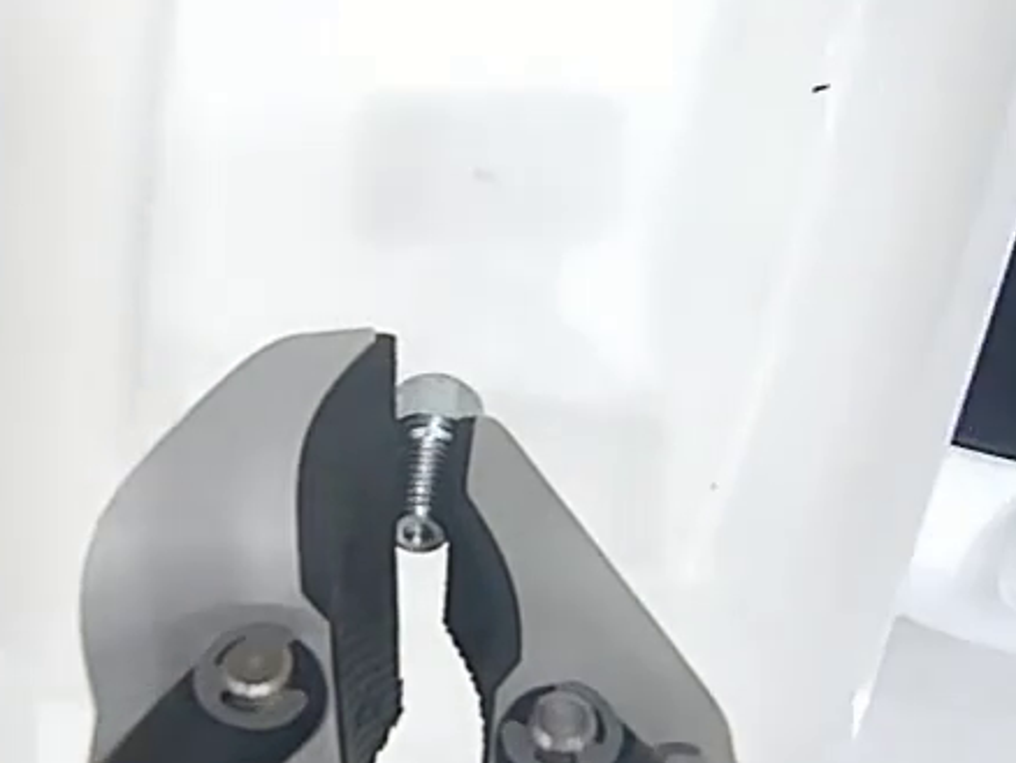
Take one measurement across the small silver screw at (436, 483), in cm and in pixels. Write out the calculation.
Physical size ≈ 2.1 cm
Edges: (435, 551), (438, 374)
Size in pixels = √((438 - 435)² + (551 - 374)²) = 177 px
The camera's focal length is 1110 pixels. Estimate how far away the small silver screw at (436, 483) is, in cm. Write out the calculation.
Depth = focal length · physical size / size in pixels = 1110 · 2.1 / 177 = 13.2 cm
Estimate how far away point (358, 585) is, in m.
0.12
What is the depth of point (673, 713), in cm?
9.6
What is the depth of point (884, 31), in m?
0.27
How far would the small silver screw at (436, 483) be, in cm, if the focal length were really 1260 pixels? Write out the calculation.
Depth = focal length · physical size / size in pixels = 1260 · 2.1 / 177 = 14.9 cm
